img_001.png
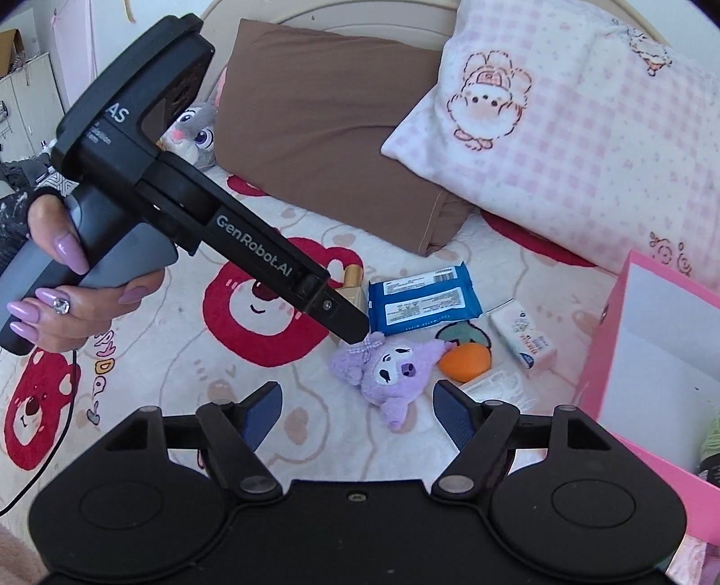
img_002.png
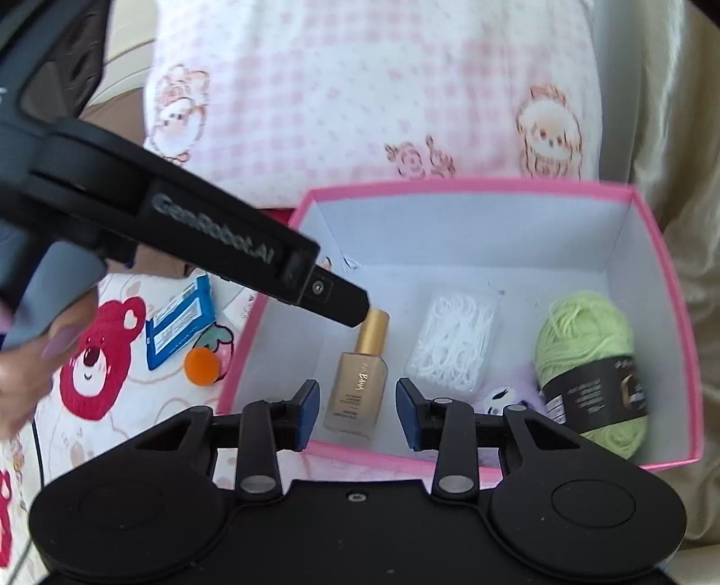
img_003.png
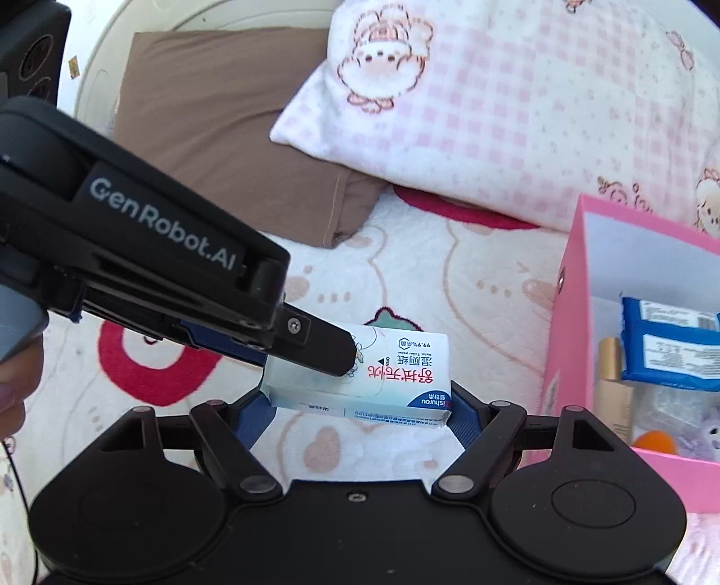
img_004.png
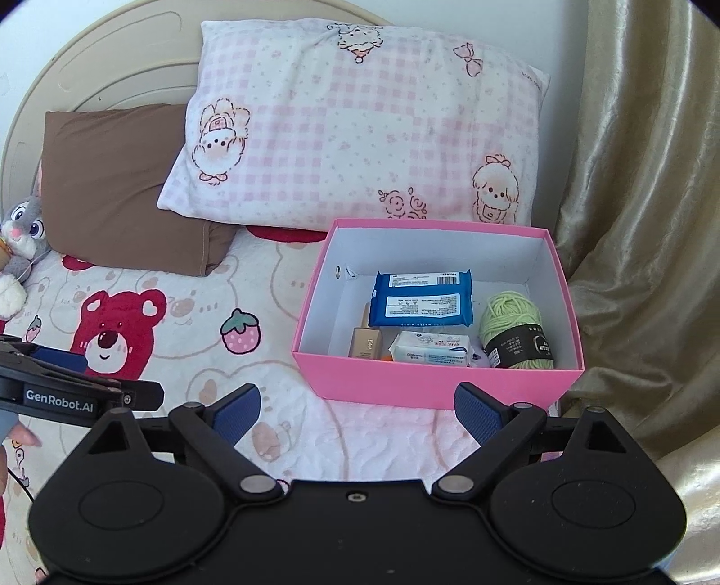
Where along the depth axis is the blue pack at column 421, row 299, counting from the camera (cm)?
40.7 centimetres

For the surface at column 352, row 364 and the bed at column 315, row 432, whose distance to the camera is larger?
The bed at column 315, row 432

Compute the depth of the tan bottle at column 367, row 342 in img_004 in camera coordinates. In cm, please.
39.9 centimetres

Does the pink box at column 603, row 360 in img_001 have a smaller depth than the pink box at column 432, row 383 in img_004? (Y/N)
Y

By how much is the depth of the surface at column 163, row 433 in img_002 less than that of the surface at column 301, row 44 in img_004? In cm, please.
34.2 centimetres

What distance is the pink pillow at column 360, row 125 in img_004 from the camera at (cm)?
48.2 centimetres

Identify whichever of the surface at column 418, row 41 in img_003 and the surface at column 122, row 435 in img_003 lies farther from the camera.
The surface at column 418, row 41 in img_003

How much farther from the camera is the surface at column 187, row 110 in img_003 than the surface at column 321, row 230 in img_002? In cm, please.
11.3 centimetres

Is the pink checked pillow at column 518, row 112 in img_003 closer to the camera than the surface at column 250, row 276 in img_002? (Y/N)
N

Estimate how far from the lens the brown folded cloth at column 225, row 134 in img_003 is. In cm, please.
40.4 centimetres

